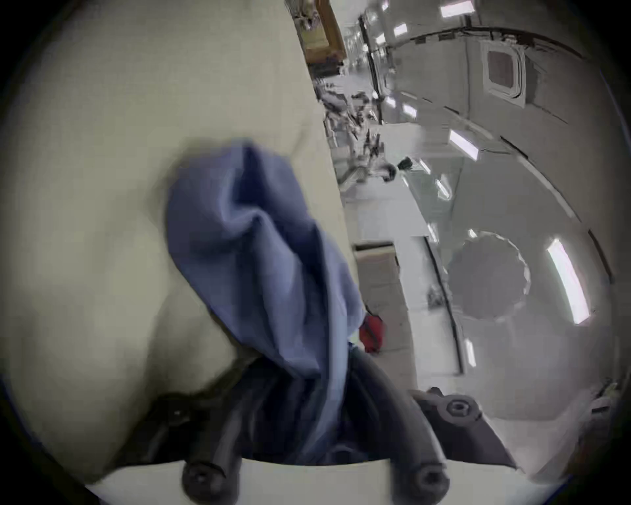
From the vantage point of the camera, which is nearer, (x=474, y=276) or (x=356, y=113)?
(x=474, y=276)

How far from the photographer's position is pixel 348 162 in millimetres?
4197

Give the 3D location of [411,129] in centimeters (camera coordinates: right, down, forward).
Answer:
(296.6, -382.5, 446.6)

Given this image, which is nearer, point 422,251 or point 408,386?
point 408,386

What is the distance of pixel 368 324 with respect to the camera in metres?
1.031

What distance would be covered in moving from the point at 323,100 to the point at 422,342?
7327 mm

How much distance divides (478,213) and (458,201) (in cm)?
144.4

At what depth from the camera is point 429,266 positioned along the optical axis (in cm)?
672.0

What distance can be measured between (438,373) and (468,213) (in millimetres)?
5788

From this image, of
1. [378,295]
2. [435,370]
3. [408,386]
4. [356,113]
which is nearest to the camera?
[408,386]

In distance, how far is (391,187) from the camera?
360.0cm

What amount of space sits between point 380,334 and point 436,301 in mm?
6445

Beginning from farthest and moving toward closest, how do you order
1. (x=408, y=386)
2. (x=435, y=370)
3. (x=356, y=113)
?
(x=435, y=370) > (x=356, y=113) > (x=408, y=386)

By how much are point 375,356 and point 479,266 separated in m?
1.275

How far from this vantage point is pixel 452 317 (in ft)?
17.301

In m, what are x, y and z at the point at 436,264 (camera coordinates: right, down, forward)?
(4.963, 0.451, 6.649)

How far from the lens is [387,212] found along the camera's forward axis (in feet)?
10.641

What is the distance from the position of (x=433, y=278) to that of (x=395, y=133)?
542.3 cm

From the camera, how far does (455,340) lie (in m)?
4.794

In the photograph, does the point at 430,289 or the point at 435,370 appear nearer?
the point at 435,370

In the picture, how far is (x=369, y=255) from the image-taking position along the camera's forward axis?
1.518 m

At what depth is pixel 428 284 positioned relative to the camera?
631.5 cm

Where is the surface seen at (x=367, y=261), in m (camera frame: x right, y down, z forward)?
(0.425, 0.068, 1.484)
